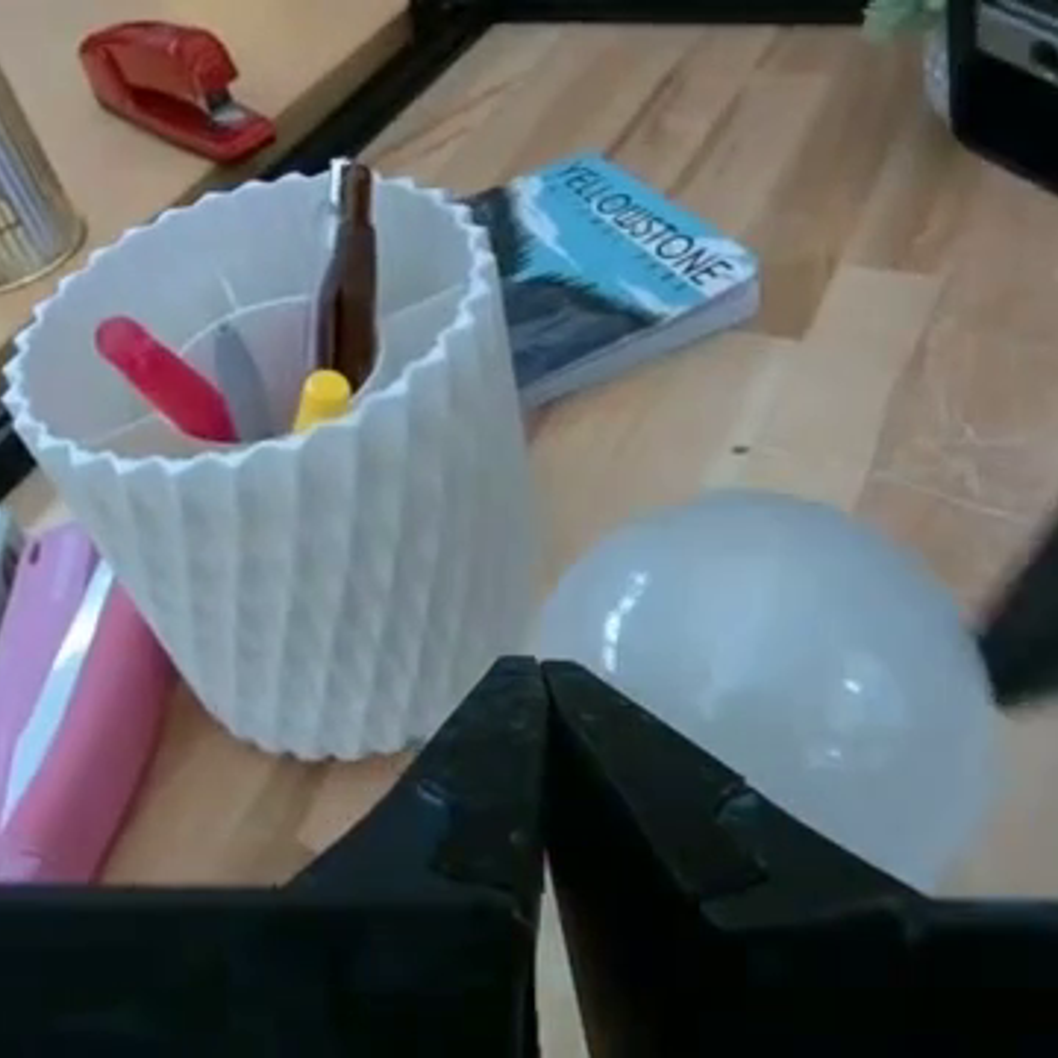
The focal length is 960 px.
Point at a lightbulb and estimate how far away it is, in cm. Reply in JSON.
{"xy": [747, 606], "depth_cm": 11.8}
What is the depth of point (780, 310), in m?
0.37
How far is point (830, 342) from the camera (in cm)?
35.0
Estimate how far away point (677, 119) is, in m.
0.48
